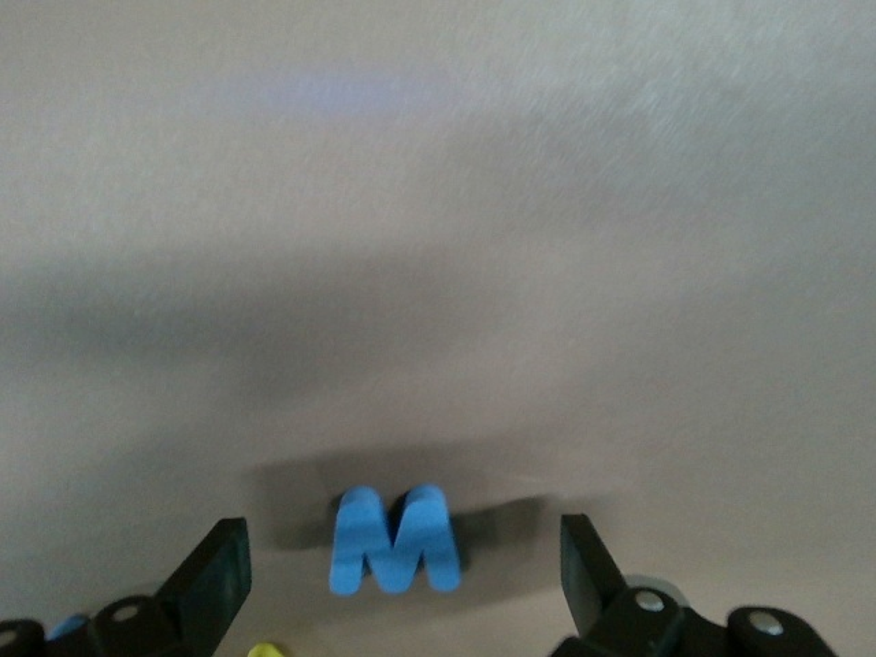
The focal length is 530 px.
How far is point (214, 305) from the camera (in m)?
0.143
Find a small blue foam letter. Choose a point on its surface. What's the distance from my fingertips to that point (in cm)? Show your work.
Where the fingertips would meet: pixel (406, 523), depth ≈ 16.4 cm
Small blue foam letter: pixel (424, 537), depth ≈ 15.4 cm
Ahead = object depth − fingertip depth = 15.4 − 16.4 = -1.0 cm
Right of the fingertips ≈ 0.6 cm
Down from the fingertips ≈ 0.0 cm
Straight-line distance = √(ahead² + right² + down²) = √((-1.0)² + 0.6² + 0.0²) = 1.2 cm
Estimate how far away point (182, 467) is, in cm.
15.5
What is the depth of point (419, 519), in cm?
15.2
